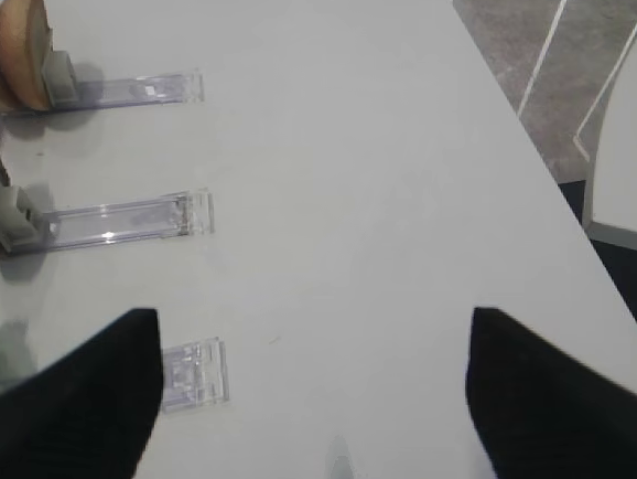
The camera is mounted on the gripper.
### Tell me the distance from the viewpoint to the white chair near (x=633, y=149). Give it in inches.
Maybe 20.8 in.

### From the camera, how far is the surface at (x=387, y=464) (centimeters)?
Roughly 30.7 cm from the viewpoint.

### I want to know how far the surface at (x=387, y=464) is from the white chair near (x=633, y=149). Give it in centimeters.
They're about 40.8 cm apart.

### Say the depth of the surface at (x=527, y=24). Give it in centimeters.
It's 174.2 cm away.

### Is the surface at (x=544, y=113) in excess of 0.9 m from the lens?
Yep

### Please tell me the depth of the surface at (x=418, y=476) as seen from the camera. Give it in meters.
That's 0.304 m.

